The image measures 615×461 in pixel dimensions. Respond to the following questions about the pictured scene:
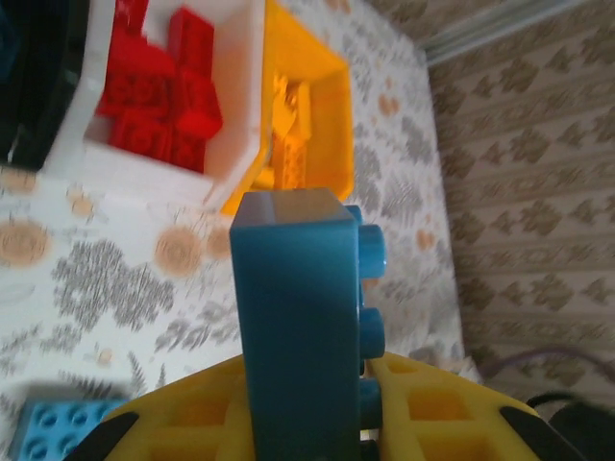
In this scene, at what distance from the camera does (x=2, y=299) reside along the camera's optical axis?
21.5 centimetres

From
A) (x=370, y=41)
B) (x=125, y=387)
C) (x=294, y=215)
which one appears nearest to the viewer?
(x=294, y=215)

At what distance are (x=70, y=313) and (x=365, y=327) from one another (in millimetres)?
240

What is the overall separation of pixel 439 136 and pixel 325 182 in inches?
21.55

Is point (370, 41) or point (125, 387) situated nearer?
point (125, 387)

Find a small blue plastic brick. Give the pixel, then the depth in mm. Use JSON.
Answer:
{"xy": [293, 307], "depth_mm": 59}

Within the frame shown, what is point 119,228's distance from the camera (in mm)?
271

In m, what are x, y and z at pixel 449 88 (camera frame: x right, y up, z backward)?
(0.303, 0.312, -0.815)

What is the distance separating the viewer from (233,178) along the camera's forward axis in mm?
284

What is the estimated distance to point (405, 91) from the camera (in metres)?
0.688

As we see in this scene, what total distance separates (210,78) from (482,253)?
655mm

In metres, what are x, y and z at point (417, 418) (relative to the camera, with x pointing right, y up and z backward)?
(0.020, -0.035, -0.069)

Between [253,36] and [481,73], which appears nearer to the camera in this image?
[253,36]

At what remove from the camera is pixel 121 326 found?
26.3 cm

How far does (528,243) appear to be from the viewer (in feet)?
2.339

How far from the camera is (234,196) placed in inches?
11.70

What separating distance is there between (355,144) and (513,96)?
1.360ft

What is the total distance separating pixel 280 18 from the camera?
1.048 feet
